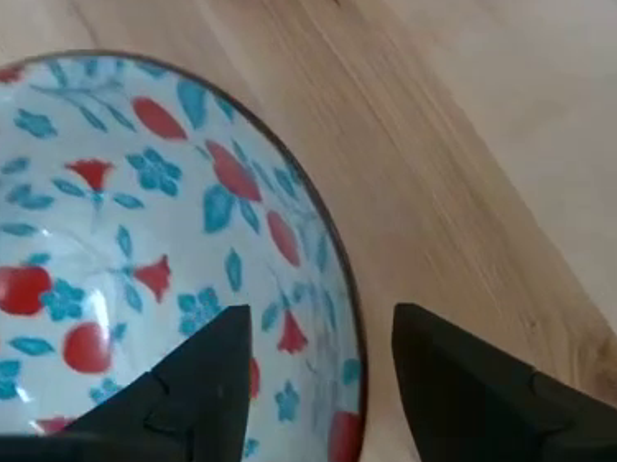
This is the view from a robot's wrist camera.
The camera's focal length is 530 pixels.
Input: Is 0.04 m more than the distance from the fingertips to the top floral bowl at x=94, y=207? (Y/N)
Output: N
